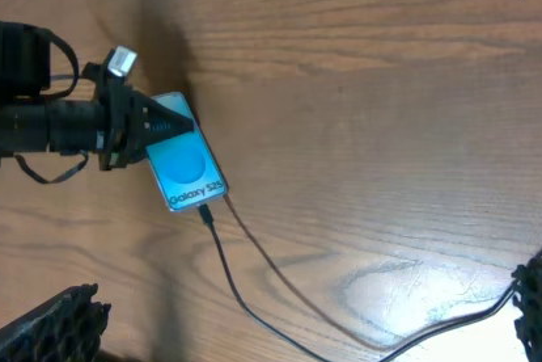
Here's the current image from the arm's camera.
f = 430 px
Q: how far in front of the tool tip is the phone, along the approach
Answer in inches. Roughly is fine.
A: 14
Q: Sideways, where's the phone compared to the fingertips? Answer in inches. Roughly is fine. Use signs: + is right.
A: -5
